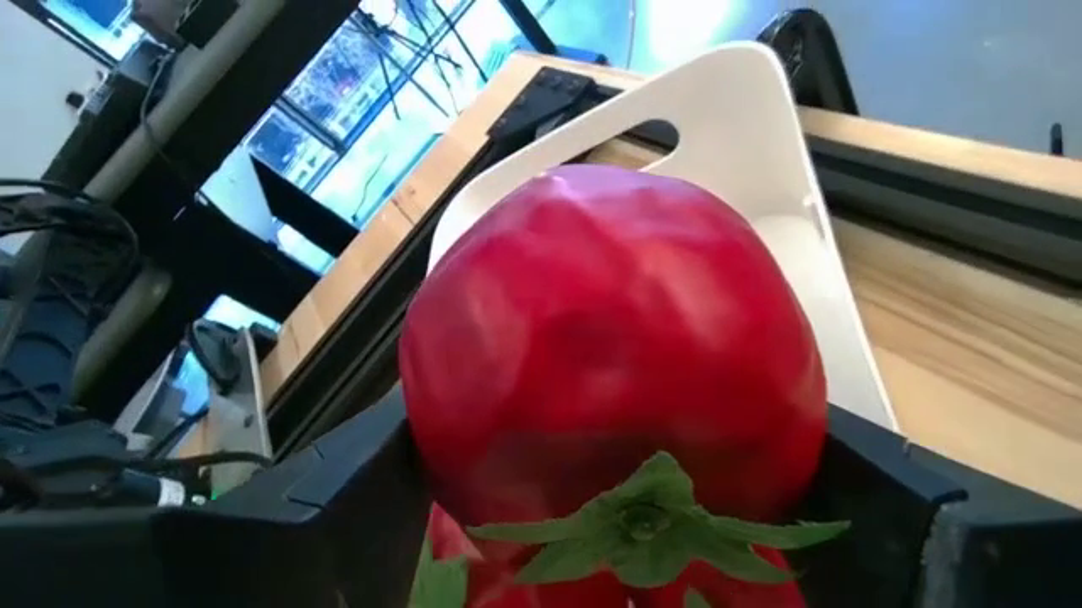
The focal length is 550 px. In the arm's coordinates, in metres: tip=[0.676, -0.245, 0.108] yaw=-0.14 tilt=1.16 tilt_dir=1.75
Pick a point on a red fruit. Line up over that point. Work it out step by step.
Red fruit: pixel (617, 407)
Spot straight below the gripper: (604, 397)
Gap right in the picture ~ 0.019 m
Gap up in the picture ~ -0.022 m
Picture right, in the arm's axes = (cos(yaw), sin(yaw)) = (cos(-0.14), sin(-0.14)) = (0.990, -0.140)
Picture up, in the arm's axes = (-sin(yaw), cos(yaw)) = (0.140, 0.990)
Move = gap right * picture right + gap up * picture up = 0.019 * (0.990, -0.140) + (-0.022) * (0.140, 0.990) = (0.016, -0.024) m
Goal = tip + move = (0.676, -0.245) + (0.016, -0.024) = (0.692, -0.269) m
Distance to move = sqrt(0.016**2 + (-0.024)**2) = 0.029 m
Lined up to begin with (within 0.02 m)? 0.029 >= 0.02, so no
